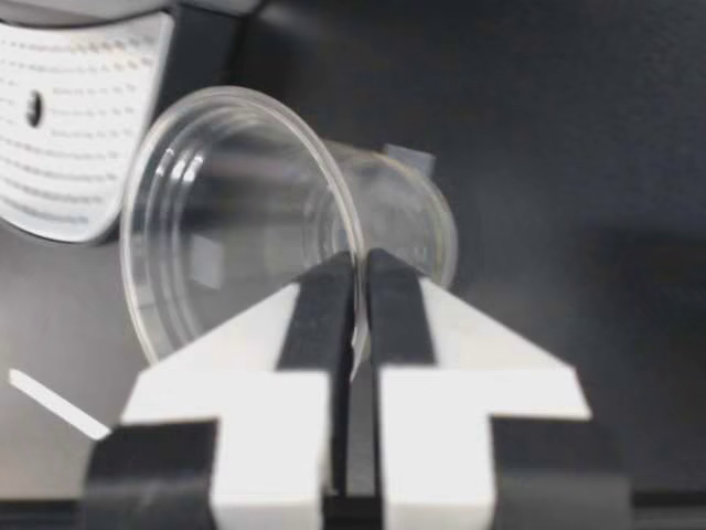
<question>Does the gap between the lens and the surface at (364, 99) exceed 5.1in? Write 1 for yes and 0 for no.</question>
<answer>1</answer>
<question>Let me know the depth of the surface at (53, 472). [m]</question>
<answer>0.384m</answer>
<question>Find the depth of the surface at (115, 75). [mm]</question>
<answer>280mm</answer>
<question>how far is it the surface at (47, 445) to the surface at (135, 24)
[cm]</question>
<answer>23.8cm</answer>
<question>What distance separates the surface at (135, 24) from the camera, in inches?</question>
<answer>10.6in</answer>
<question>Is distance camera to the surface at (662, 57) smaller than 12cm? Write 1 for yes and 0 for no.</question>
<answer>0</answer>
